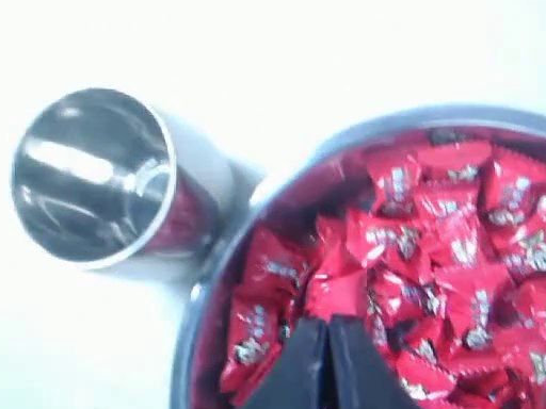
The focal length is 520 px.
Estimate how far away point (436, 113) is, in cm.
21.2
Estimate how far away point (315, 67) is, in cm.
26.2
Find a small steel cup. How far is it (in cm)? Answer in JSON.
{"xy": [123, 190], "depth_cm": 24.1}
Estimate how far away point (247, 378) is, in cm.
22.8
